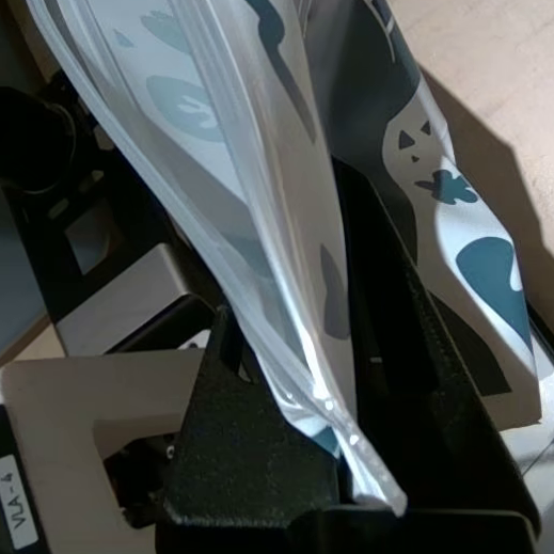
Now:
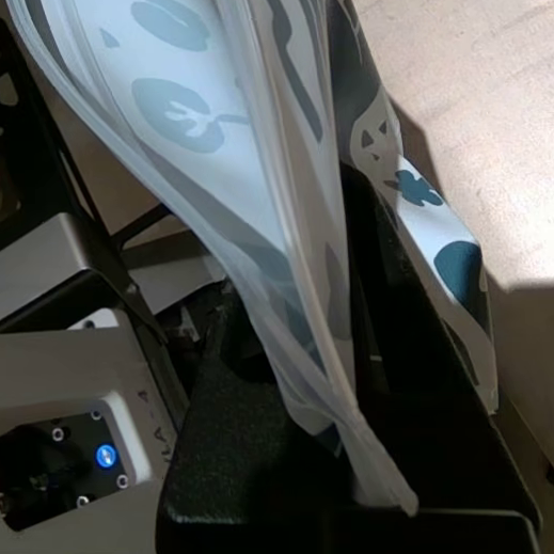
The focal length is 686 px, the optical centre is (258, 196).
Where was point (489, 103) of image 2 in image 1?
[537, 97]
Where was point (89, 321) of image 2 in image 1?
[192, 342]
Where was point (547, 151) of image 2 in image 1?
out of view
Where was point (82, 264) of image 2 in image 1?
[183, 289]
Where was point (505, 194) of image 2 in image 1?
out of view
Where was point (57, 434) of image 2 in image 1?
[170, 452]
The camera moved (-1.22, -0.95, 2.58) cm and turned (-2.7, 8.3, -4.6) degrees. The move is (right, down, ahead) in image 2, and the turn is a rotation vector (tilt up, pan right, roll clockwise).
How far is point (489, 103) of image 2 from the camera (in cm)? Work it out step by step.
Same point in image 1: (537, 97)
Lens distortion: small
Corrected for the turn = (537, 97) rotated by (2.7, -8.3, 4.6) degrees = (436, 87)
Disparity in x = 436 - 489 = -53 px
Pixels from centre = 436 - 258 = 178 px
Depth = (focal length * move right - pixels from centre * move ahead) / disparity = (686 * (-1.22) - 178 * 2.58) / (-53) = (-836.92 - 459.24) / (-53) = -1296.16 / (-53) = 24.5 cm
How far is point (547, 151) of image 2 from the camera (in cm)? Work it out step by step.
Same point in image 1: out of view, so can't triangulate
Depth ≈ 24.0 cm
